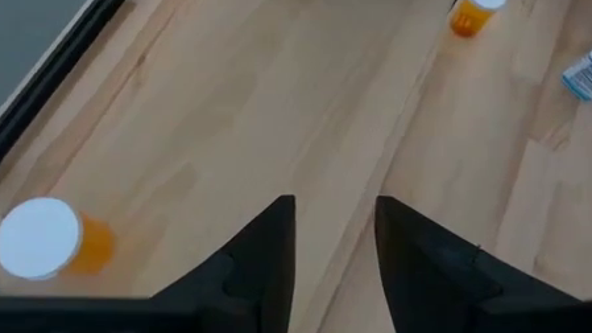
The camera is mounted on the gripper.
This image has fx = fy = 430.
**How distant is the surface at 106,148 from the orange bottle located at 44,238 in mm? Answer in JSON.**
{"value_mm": 99}

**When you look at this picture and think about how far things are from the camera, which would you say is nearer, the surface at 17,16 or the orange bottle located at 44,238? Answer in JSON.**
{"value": "orange bottle located at 44,238"}

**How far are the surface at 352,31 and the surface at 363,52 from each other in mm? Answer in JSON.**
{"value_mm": 22}

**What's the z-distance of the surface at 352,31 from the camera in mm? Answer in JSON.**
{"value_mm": 366}

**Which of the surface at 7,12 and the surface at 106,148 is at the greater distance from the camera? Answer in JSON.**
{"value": "surface at 7,12"}

